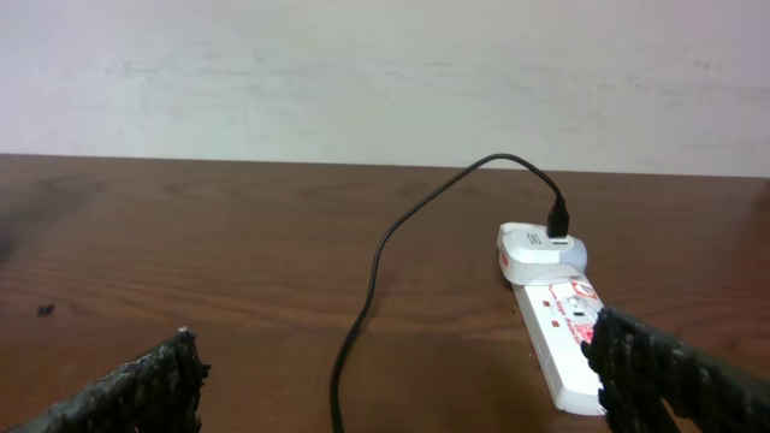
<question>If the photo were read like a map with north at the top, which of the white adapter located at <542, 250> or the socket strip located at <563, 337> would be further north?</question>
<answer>the white adapter</answer>
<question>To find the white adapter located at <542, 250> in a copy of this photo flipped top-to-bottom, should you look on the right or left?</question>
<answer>right</answer>
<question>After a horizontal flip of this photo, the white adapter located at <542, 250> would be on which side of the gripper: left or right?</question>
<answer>left</answer>
